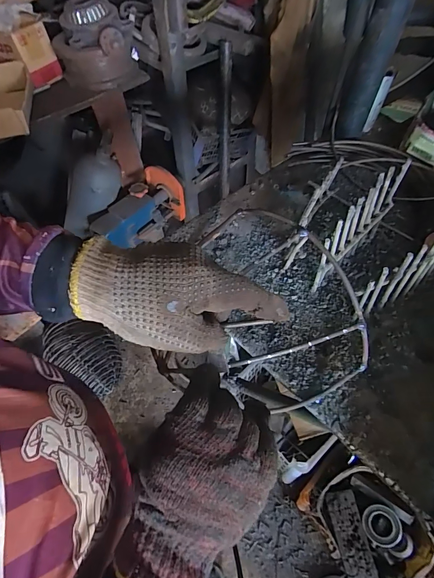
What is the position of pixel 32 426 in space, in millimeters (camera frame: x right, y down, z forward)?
(-128, 96, 241)

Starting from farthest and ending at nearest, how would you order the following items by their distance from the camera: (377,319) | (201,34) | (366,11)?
(201,34)
(366,11)
(377,319)

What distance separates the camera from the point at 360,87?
0.56m

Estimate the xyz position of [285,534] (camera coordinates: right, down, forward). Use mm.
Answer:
(203, 728, 1027)

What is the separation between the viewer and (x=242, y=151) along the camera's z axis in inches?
59.61

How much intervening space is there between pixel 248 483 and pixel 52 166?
1.64m

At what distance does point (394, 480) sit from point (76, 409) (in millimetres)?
299

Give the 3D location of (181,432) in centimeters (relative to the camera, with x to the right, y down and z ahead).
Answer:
(-2.5, 10.2, 24.6)

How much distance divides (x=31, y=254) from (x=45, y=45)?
1065 mm

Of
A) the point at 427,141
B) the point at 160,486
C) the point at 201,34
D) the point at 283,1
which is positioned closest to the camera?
the point at 160,486

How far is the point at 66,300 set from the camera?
25.8 cm

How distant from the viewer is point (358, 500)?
913mm

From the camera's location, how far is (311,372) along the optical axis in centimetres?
38.2

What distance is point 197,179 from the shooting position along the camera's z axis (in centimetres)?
139.0

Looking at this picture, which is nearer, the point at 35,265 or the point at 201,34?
the point at 35,265

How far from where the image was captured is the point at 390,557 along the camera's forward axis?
2.843 ft

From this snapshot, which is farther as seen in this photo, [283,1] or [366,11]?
[283,1]

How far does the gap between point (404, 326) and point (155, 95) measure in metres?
1.32

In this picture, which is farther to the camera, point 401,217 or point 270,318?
point 401,217

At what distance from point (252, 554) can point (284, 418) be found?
39.6 cm

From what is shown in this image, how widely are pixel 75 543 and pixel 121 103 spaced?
1240 mm

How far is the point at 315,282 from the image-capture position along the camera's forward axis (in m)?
0.43

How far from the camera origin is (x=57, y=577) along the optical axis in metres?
0.22
